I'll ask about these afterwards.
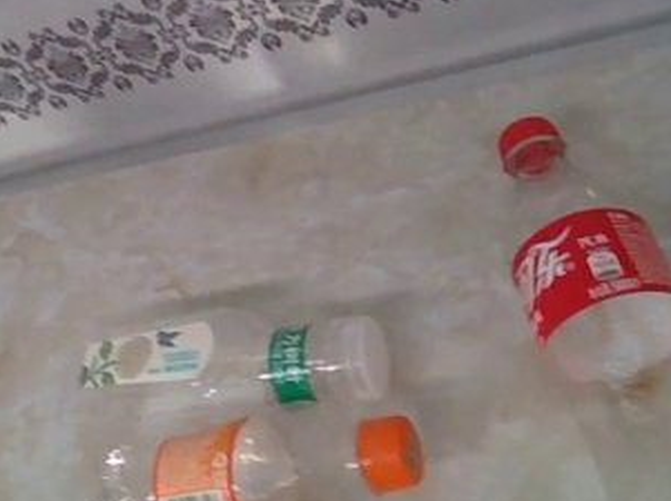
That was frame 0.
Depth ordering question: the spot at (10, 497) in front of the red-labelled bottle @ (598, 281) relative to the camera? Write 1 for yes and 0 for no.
0
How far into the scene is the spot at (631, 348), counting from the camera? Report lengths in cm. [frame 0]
Around 37.0 cm.
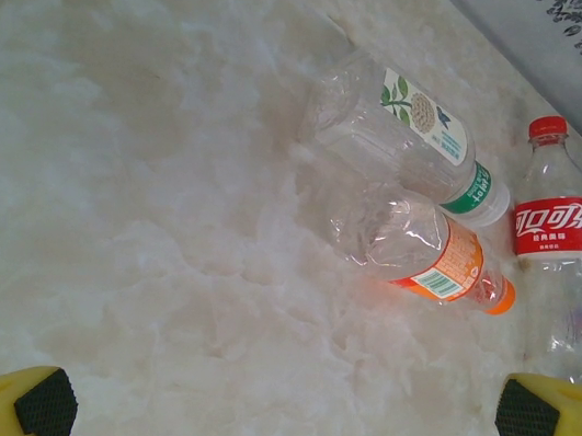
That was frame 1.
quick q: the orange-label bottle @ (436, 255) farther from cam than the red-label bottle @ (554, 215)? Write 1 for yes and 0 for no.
0
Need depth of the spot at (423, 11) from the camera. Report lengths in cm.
Around 37.8 cm.
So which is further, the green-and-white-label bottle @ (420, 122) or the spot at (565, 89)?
The spot at (565, 89).
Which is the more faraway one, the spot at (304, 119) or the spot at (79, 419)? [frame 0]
The spot at (304, 119).
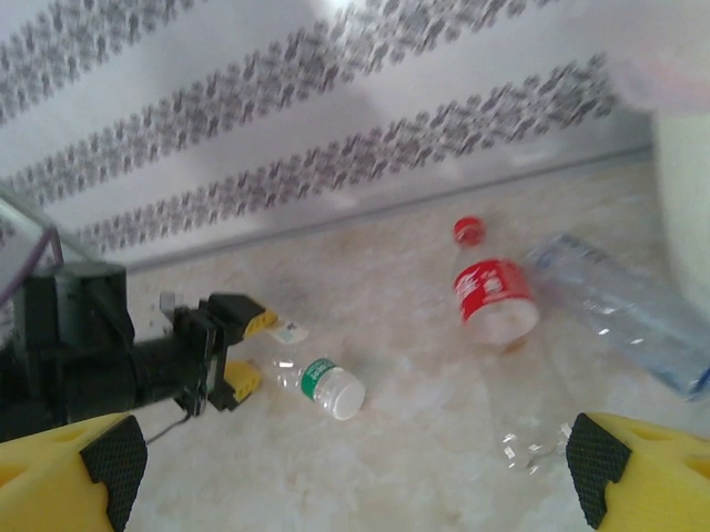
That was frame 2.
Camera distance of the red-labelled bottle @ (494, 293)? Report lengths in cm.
Around 35.0 cm.
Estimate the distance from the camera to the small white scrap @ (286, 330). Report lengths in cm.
Around 45.3 cm.
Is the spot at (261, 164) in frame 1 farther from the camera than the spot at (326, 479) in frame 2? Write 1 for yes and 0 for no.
0
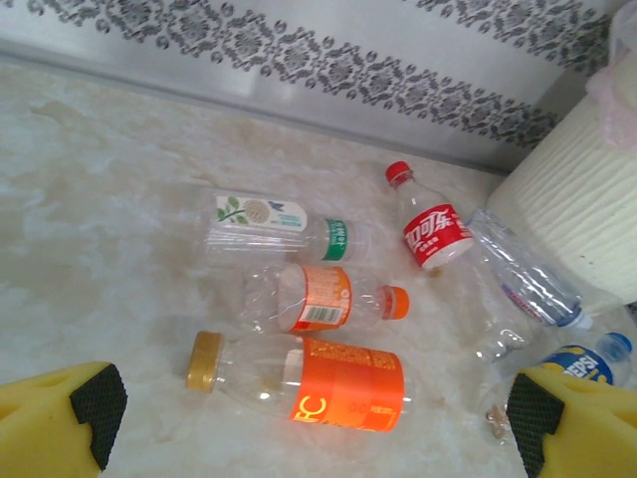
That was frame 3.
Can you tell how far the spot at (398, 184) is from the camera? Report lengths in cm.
Around 47.0 cm.
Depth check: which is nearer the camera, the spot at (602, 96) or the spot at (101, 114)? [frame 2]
The spot at (602, 96).
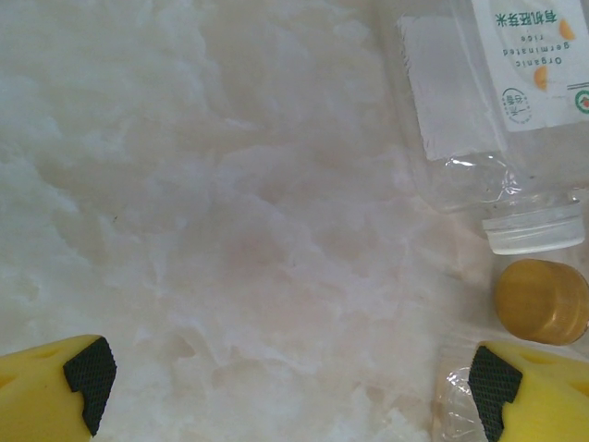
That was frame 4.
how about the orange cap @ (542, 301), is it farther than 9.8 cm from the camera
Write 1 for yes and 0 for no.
1
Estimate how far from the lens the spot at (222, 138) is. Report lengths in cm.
Around 17.5 cm.
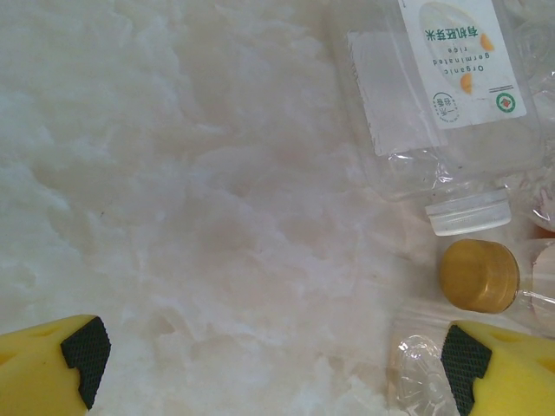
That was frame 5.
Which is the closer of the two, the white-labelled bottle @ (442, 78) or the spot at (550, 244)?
The white-labelled bottle @ (442, 78).
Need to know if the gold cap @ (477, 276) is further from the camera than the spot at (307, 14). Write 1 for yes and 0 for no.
0
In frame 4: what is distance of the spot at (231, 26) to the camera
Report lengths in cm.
Around 18.4 cm.
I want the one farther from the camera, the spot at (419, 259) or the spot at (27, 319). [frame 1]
The spot at (419, 259).
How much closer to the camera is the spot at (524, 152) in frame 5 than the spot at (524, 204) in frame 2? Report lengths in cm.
30.2 cm.
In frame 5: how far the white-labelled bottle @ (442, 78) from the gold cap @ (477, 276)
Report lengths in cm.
Around 10.4 cm.
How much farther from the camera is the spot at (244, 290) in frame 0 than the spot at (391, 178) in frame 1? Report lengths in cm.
23.5 cm.
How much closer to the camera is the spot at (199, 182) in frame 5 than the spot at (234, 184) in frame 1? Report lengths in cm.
5.8 cm.
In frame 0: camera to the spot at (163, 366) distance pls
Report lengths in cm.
Around 42.3 cm.
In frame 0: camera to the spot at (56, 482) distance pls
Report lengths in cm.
Around 48.4 cm.
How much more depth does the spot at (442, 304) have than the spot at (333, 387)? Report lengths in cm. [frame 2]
Around 6.4 cm.
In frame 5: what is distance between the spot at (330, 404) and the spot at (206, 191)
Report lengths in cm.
Around 13.4 cm.
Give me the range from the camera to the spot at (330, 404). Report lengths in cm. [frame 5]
Around 18.4 cm.
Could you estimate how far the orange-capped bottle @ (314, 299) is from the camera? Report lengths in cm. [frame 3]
Around 29.6 cm.
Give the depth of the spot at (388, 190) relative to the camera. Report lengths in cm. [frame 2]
Around 59.2 cm.
